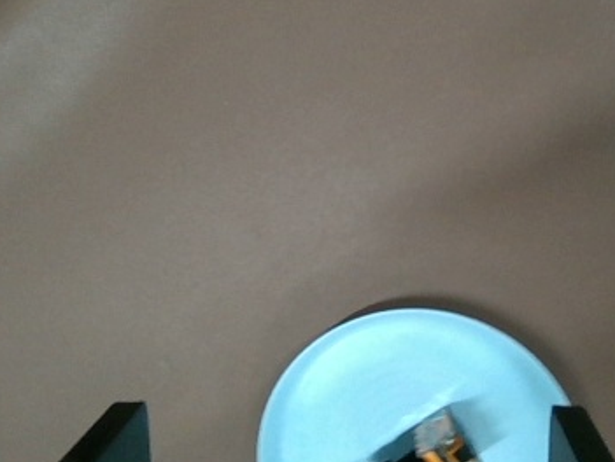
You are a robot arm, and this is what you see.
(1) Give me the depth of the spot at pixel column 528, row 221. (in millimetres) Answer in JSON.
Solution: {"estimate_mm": 367}
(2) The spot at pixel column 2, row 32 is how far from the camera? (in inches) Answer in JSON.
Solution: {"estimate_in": 16.7}
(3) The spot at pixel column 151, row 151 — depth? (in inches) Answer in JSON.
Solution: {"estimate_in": 16.3}
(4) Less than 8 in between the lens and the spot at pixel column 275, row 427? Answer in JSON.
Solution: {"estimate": false}
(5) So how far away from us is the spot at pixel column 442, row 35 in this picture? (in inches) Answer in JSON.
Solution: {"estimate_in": 14.3}
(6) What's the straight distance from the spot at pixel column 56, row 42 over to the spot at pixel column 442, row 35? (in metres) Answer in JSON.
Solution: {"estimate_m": 0.229}
